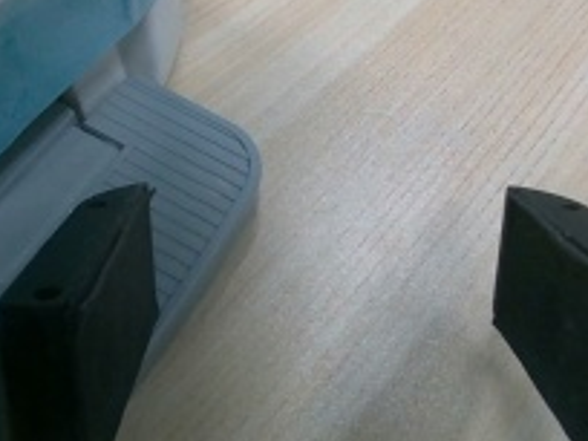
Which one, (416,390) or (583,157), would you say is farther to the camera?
(583,157)

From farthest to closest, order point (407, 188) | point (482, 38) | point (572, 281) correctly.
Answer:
point (482, 38)
point (407, 188)
point (572, 281)

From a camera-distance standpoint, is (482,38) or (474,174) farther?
(482,38)

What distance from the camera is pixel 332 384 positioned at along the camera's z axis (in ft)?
0.380

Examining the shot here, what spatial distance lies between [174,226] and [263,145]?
0.034 meters

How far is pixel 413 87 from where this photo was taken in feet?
0.511

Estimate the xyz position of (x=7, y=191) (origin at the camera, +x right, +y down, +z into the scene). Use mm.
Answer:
(-56, -6, 120)

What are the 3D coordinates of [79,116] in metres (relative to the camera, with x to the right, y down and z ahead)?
(-0.045, -0.022, 0.129)

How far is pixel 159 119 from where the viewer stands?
13.2 cm

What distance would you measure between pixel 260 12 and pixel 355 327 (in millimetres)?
95

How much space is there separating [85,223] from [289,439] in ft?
0.176

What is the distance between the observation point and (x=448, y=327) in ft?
0.400

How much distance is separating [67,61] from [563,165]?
0.108 metres

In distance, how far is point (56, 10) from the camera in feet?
0.320

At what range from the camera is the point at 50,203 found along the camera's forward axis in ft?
0.397

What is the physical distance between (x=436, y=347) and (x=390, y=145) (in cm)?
4.9

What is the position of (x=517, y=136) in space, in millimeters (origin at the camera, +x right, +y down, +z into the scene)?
(52, -20, 147)

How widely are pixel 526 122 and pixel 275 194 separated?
0.063 metres

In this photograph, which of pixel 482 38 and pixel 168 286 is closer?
pixel 168 286

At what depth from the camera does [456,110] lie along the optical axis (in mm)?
152

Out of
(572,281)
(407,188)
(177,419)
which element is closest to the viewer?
(572,281)

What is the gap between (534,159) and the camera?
5.66 inches

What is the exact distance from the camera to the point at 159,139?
130mm
